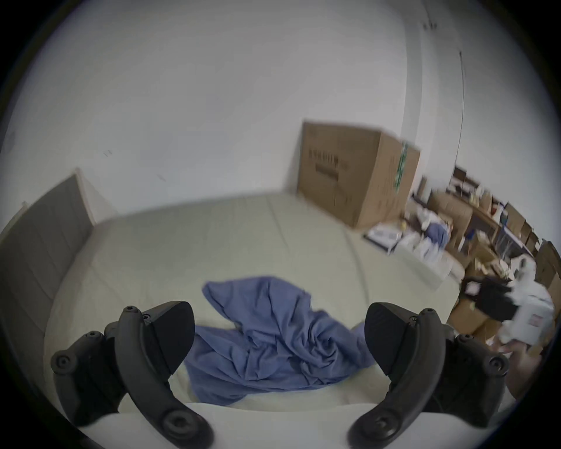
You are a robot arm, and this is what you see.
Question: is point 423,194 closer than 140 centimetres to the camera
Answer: No.

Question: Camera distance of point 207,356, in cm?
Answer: 27.0 centimetres.

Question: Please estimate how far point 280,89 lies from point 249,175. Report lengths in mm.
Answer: 601 millimetres.

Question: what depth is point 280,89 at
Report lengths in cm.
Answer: 80.9 centimetres.

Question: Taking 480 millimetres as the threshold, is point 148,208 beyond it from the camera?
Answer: Yes.

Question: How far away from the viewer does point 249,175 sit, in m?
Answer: 1.043 metres.

